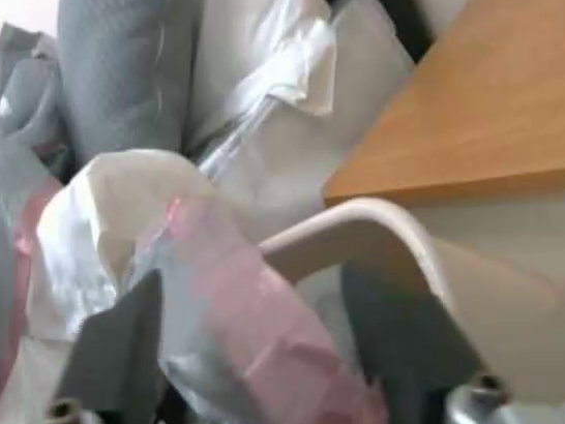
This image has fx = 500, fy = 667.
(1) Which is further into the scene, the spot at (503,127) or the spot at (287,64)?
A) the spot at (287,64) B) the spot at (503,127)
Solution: A
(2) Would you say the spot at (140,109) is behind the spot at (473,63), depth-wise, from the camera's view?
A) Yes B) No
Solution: A
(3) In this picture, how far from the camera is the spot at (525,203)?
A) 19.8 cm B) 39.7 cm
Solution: B
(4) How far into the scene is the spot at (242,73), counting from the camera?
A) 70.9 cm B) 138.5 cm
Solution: A
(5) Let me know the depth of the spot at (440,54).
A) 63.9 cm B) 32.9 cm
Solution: A
